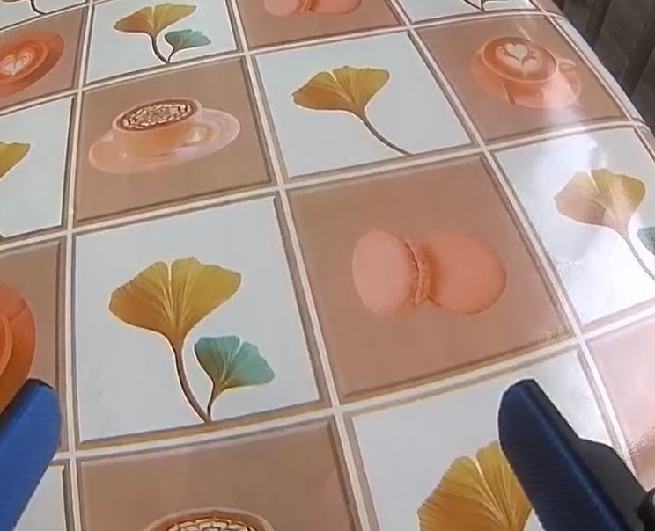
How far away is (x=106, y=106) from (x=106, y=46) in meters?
0.060

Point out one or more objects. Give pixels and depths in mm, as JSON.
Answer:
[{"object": "glossy orange-and-white patterned tablecloth", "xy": [273, 194], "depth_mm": 232}]

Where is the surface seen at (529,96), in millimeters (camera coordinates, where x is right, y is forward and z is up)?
(110, 264, 89)

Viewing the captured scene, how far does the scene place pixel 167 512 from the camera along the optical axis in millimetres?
165

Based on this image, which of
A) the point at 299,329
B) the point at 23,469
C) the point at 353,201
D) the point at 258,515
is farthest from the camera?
the point at 353,201

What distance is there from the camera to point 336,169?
239 millimetres

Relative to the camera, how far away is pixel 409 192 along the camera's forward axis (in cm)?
23.2

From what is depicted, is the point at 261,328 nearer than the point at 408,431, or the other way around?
the point at 408,431

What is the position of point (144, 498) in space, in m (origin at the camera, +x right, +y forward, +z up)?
(-0.061, 0.167, -0.082)

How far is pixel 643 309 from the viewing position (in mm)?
202

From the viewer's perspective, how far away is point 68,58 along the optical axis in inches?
11.31

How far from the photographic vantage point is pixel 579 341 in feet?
0.642

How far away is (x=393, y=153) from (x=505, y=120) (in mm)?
65

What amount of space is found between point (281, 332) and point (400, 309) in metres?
0.046

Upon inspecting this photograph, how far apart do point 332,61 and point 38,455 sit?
0.249 m

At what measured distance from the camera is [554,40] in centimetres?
29.2

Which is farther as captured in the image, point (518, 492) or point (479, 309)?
point (479, 309)

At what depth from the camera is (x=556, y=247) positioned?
21.7cm
